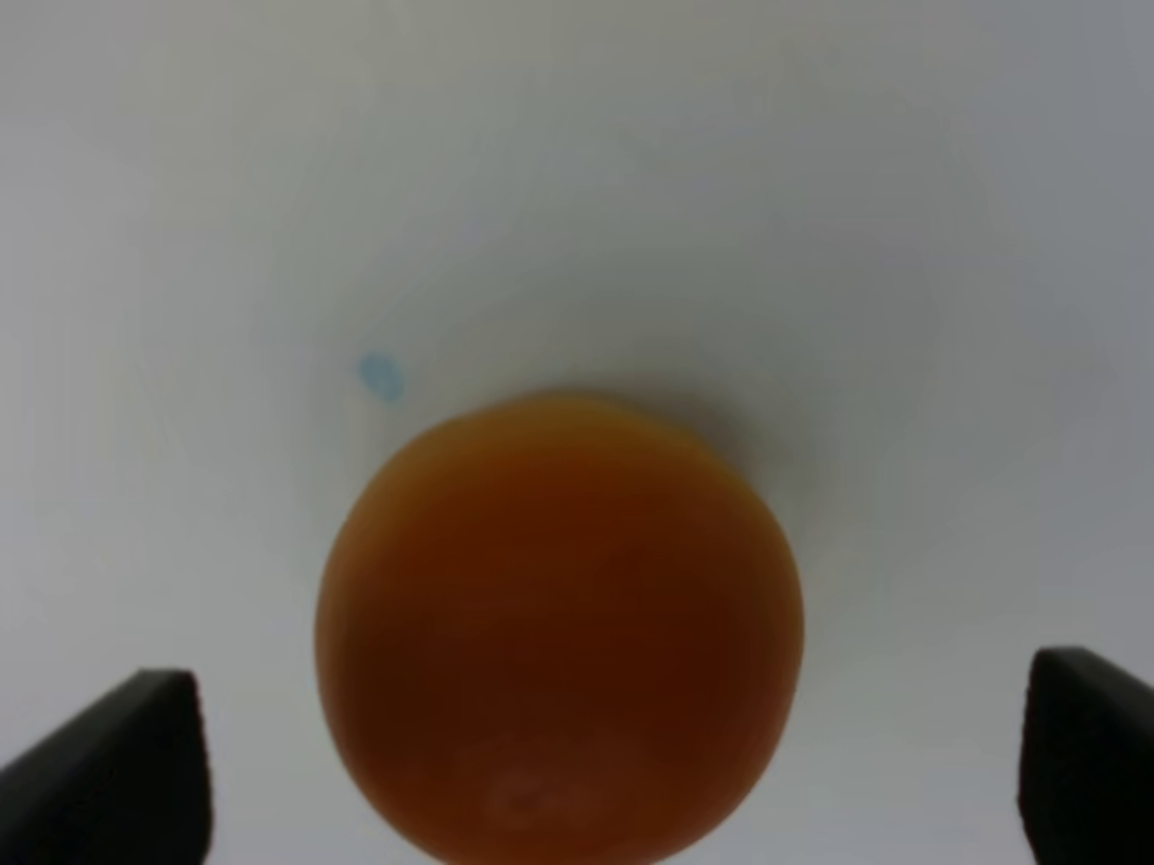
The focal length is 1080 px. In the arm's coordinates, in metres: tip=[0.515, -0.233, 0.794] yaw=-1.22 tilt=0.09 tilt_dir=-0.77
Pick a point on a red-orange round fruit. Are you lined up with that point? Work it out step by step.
Red-orange round fruit: pixel (558, 622)
Where the gripper would land: (612, 687)
Gap right in the picture: about -0.006 m
Gap up in the picture: about 0.007 m
Picture right, in the arm's axes = (cos(yaw), sin(yaw)) = (cos(-1.22), sin(-1.22)) = (0.344, -0.939)
Picture up, in the arm's axes = (-sin(yaw), cos(yaw)) = (0.939, 0.344)
Move = gap right * picture right + gap up * picture up = -0.006 * (0.344, -0.939) + 0.007 * (0.939, 0.344) = (0.005, 0.008) m
Target = tip + move = (0.515, -0.233) + (0.005, 0.008) = (0.520, -0.225) m
Length of the move = sqrt(0.005^2 + 0.008^2) = 0.009 m
Lined up (within 0.02 m)? 0.009 < 0.02, so yes
